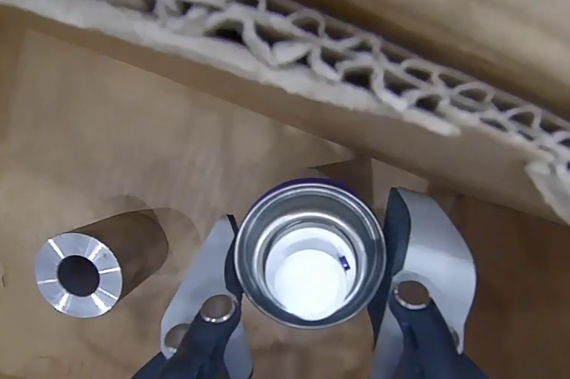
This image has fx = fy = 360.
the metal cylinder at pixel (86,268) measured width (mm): 36
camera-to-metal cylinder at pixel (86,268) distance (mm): 157
